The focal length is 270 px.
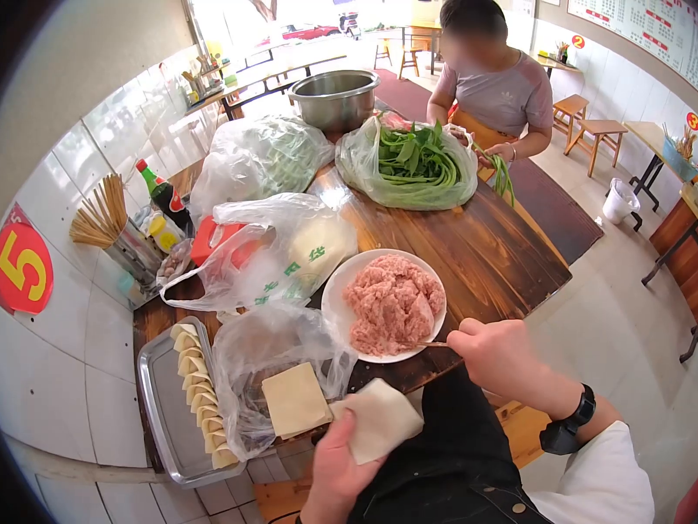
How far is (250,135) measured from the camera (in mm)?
685

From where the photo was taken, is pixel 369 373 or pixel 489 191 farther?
pixel 489 191

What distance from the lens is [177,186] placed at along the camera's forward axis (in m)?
0.83

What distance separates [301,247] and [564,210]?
2.03m

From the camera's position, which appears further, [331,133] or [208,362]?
[331,133]

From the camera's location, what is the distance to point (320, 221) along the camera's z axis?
14.28 inches

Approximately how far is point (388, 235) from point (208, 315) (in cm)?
40.9

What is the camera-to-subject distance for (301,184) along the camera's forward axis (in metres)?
0.64

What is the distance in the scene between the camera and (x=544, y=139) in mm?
684

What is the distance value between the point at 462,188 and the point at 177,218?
2.524 feet

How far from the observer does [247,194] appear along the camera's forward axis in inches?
21.83

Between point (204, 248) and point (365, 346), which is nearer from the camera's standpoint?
point (365, 346)

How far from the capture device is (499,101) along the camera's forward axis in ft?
2.25

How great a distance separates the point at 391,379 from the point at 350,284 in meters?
0.16

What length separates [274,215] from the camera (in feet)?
1.02

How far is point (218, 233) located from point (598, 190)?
8.752ft

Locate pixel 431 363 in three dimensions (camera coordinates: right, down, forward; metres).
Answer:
(0.126, 0.159, 0.382)

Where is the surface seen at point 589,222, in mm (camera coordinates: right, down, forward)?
(1745, -304, 1354)

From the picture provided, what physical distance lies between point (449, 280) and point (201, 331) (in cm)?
47.2

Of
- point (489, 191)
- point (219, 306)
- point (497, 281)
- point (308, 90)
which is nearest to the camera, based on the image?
point (219, 306)

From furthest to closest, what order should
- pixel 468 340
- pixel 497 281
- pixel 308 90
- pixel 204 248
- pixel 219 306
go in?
pixel 308 90 > pixel 204 248 > pixel 497 281 > pixel 219 306 > pixel 468 340

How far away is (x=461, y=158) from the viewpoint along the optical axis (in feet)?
1.87

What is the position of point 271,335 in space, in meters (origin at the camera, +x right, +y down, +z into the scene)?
(-0.126, 0.115, 0.405)
